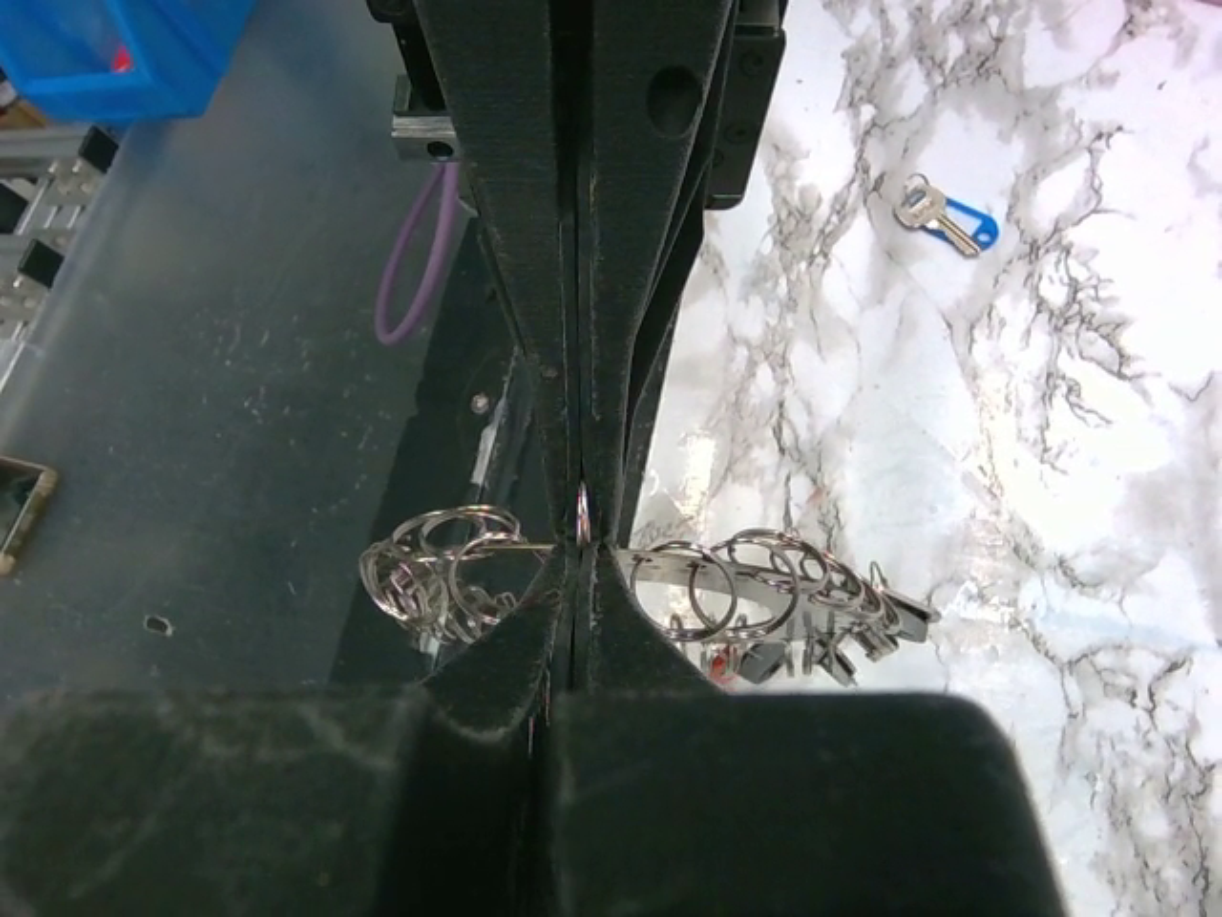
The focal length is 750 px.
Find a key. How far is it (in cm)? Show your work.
Pixel: (923, 209)
Endpoints: (905, 195), (979, 253)
Span in the image = sqrt((979 - 905)**2 + (253 - 195)**2) = 94 px
Real span ~ 5.3 cm
Distance = focal length * real span / span in the image = 750 * 5.3 / 94 = 42.3 cm
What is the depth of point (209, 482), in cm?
48.9
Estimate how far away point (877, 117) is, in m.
0.439
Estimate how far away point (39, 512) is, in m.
0.521
